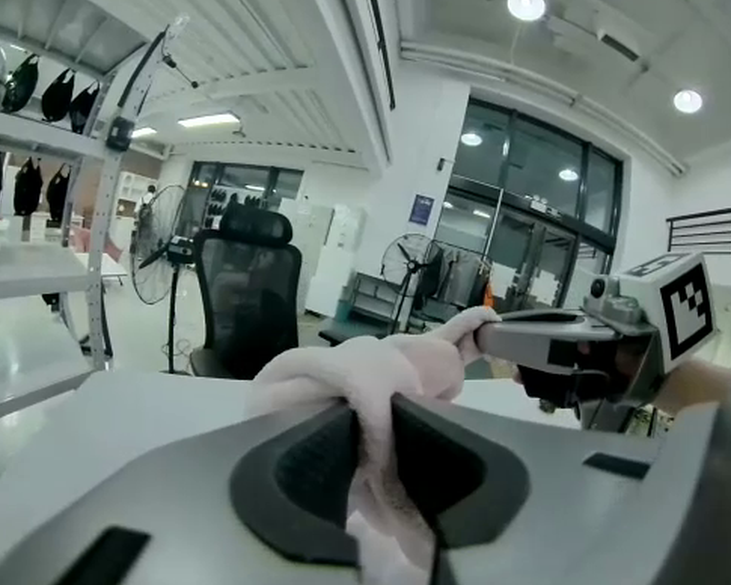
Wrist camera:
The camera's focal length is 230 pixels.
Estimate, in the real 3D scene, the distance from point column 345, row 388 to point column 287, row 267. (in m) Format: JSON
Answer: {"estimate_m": 1.04}
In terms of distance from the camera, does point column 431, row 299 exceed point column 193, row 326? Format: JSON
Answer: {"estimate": true}
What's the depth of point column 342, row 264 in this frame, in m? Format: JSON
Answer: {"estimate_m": 3.12}
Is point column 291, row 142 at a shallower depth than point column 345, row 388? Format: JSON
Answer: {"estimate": false}
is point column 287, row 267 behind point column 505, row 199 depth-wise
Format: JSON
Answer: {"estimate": false}
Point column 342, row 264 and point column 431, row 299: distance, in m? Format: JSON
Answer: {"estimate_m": 1.45}
